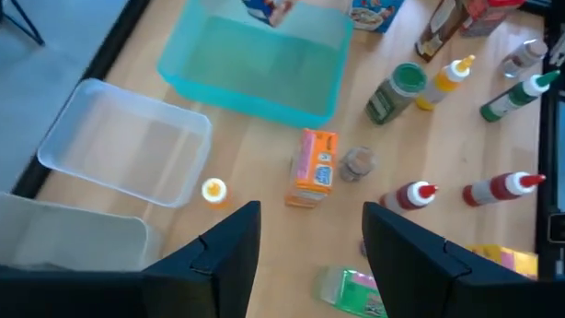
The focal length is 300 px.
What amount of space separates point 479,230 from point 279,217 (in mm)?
303

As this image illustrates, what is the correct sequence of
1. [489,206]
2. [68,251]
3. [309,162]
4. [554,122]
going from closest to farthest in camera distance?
1. [309,162]
2. [68,251]
3. [489,206]
4. [554,122]

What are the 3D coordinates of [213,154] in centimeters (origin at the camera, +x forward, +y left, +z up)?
(44.8, 10.3, 0.7)

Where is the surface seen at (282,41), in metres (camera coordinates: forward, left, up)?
(0.518, -0.001, 0.203)

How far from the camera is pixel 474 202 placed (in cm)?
43.9

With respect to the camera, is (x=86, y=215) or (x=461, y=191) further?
(x=461, y=191)

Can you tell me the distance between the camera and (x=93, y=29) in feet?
4.813

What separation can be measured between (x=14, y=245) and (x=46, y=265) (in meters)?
0.052

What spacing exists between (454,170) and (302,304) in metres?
0.311

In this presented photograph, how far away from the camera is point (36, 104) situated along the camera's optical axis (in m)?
1.327

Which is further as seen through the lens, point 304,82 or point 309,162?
point 304,82

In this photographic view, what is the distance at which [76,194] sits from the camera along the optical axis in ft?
1.356

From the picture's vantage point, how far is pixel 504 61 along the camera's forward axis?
1.738 ft

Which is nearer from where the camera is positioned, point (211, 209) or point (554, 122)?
point (211, 209)

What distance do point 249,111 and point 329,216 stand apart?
0.196 m

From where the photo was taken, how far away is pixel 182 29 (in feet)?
1.492

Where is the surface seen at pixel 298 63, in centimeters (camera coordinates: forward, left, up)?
(50.7, -2.7, 16.2)

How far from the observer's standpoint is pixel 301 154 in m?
0.333

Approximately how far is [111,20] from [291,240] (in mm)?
1597

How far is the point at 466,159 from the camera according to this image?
477mm

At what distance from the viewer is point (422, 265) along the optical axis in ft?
0.220

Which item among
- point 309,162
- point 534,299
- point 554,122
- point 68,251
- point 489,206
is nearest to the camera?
point 534,299

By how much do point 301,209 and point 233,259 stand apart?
0.368 m
